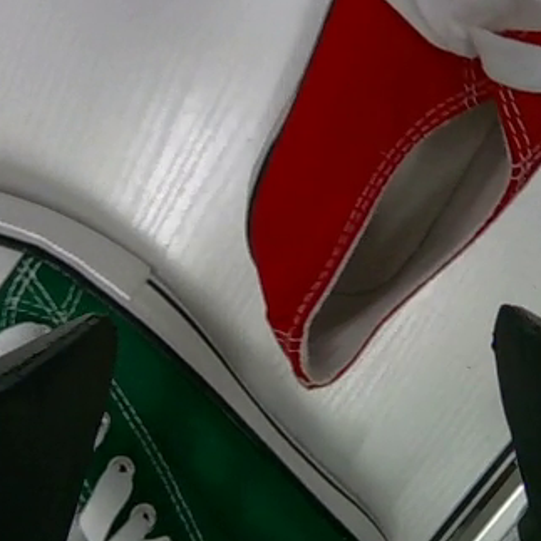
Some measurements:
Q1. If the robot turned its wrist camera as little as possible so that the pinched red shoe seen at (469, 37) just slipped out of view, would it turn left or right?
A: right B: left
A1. B

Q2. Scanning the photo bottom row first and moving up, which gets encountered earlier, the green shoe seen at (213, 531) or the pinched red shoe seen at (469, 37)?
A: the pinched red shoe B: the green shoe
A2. B

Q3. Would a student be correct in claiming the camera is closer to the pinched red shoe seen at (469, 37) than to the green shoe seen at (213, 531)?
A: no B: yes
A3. B

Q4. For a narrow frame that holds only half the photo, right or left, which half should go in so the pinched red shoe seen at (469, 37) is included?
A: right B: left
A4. A

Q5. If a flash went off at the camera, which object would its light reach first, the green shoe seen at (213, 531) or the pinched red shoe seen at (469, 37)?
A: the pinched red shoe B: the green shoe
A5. A

